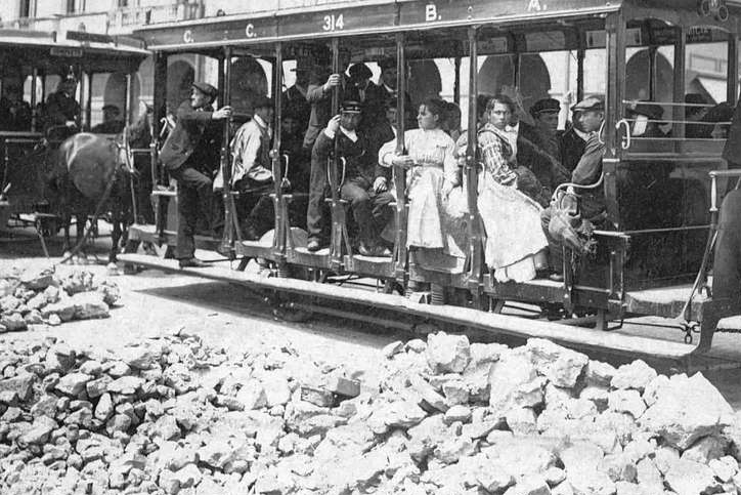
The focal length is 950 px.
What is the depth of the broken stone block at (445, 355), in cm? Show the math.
Endpoints: (424, 352), (470, 352)
True size ≈ 24.6 cm
Size in the image = 470 - 424 = 46 px
Depth = focal length · true size / size in the image = 950 · 24.6 / 46 = 508.0 cm
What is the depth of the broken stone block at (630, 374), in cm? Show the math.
Endpoints: (612, 375), (656, 375)
True size ≈ 22.4 cm
Size in the image = 656 - 612 = 44 px
Depth = focal length · true size / size in the image = 950 · 22.4 / 44 = 483.6 cm
